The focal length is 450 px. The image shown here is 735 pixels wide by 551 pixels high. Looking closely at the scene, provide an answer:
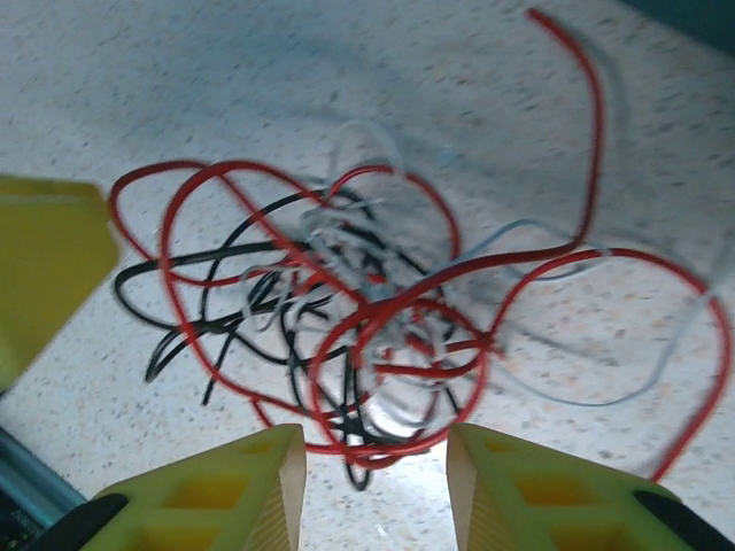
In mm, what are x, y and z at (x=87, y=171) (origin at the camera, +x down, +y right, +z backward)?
(-71, -185, -293)

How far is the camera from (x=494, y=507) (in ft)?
0.200

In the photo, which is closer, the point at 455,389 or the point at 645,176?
the point at 645,176

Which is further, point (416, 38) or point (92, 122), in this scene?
point (92, 122)

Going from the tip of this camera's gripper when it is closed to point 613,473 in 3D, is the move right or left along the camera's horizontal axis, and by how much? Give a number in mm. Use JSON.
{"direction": "right", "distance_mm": 36}

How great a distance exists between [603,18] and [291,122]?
14.2cm

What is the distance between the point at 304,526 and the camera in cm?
23.3

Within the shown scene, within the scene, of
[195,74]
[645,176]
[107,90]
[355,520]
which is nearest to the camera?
[645,176]

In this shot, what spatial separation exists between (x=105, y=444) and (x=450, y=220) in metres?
0.273

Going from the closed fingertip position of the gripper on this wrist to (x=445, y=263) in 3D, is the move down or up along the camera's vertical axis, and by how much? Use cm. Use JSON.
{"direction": "up", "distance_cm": 4.2}

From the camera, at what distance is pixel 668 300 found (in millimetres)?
164

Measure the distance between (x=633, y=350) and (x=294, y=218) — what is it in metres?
0.161

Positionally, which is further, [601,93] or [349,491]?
[349,491]

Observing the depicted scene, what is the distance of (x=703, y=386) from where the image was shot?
0.161 meters

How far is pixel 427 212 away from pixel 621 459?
0.126m

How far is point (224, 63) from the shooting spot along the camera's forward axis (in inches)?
9.55

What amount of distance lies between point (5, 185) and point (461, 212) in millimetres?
170

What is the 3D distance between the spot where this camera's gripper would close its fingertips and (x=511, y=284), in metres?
0.115

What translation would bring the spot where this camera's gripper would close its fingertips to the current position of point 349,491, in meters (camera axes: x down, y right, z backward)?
(0.071, -0.011, -0.129)

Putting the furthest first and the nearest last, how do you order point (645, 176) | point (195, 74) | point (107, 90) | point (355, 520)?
1. point (107, 90)
2. point (195, 74)
3. point (355, 520)
4. point (645, 176)

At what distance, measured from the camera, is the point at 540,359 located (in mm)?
183

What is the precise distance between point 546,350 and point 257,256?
5.86 inches

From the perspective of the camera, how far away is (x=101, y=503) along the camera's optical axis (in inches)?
2.45

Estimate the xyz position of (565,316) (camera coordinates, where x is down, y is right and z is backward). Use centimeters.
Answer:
(1.4, 7.8, -17.8)

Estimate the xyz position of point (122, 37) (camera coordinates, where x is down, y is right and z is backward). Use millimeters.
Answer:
(-150, -152, -274)

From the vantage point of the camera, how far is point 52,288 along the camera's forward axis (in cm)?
8.8

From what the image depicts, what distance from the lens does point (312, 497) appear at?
0.231 metres
